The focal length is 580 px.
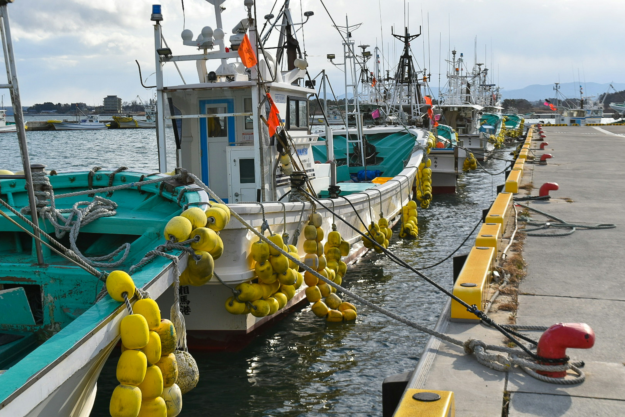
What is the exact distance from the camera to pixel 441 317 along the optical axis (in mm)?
4652

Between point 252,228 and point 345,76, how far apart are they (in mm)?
8706

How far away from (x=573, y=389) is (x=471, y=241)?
9385mm

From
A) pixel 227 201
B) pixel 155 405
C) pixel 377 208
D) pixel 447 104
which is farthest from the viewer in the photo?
pixel 447 104

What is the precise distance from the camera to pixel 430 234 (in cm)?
1334

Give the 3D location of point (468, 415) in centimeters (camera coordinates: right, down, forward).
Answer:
(84, 112, 313)

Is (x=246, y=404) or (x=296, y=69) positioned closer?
(x=246, y=404)

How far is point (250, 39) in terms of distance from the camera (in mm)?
7195

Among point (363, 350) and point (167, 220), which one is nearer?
point (167, 220)

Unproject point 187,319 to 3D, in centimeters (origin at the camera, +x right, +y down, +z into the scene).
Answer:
(-137, 122, 639)

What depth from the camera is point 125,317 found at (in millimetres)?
3430

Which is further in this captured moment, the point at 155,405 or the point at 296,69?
the point at 296,69

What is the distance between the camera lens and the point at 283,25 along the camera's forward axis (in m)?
9.22

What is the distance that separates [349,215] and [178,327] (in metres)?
5.14

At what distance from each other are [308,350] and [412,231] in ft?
19.3

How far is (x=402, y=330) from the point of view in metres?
7.32

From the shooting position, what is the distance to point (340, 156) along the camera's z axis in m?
17.2

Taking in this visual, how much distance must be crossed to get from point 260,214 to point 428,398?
3588 millimetres

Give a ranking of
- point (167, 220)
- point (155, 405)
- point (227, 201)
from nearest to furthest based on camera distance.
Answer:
point (155, 405)
point (167, 220)
point (227, 201)

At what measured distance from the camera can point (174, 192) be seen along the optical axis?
235 inches

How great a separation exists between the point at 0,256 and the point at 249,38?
380 cm

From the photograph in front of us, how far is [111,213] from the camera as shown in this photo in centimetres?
552

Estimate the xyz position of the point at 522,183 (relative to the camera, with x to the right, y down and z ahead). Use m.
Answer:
(4.45, -0.53, 12.28)
